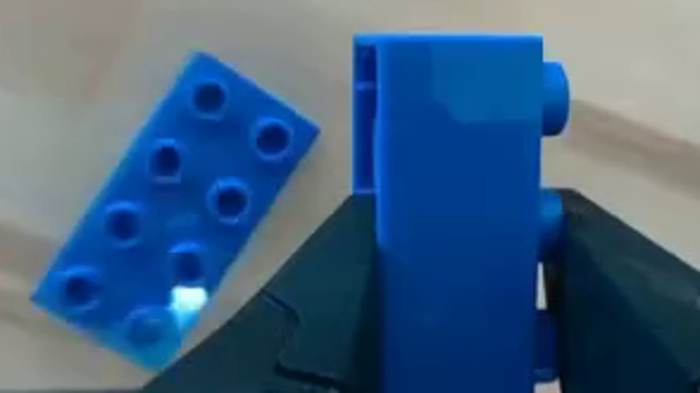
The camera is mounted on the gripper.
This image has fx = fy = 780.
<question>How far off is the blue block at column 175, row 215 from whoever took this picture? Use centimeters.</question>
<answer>Estimated at 16.8 cm.</answer>
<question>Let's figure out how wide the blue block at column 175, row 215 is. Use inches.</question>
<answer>1.2 in, roughly.</answer>
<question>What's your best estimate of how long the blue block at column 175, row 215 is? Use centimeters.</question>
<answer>I make the blue block at column 175, row 215 about 6.4 cm.</answer>
